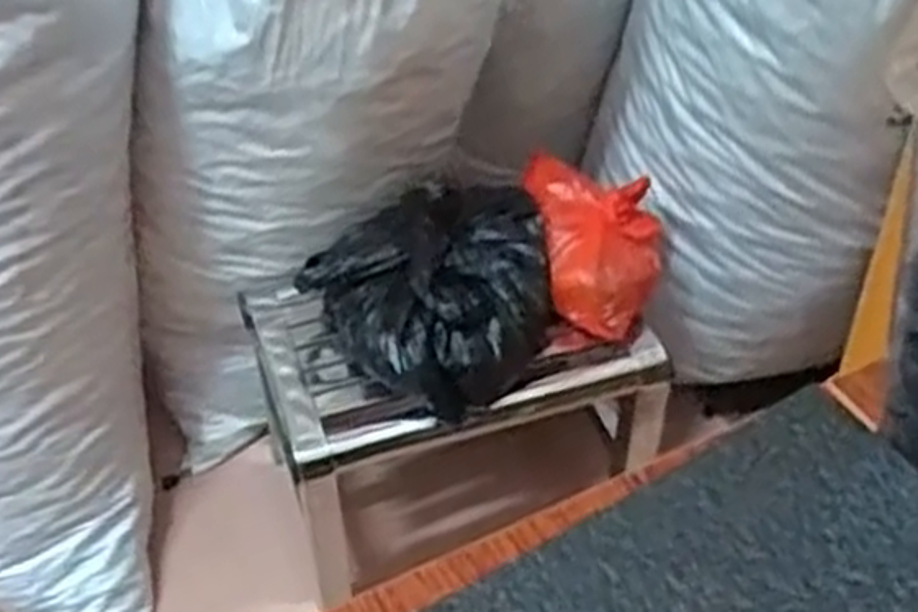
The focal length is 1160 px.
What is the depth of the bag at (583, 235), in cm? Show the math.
Edges: (550, 154), (597, 341)
Physical size ≈ 14.9 cm
Size in the image = √((597 - 550)² + (341 - 154)²) = 193 px
Distance = focal length × physical size / size in the image = 1160 × 14.9 / 193 = 89.6 cm
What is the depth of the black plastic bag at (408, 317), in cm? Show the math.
Edges: (337, 347), (539, 214)
Physical size ≈ 18.1 cm
Size in the image = √((539 - 337)² + (347 - 214)²) = 242 px
Distance = focal length × physical size / size in the image = 1160 × 18.1 / 242 = 86.8 cm
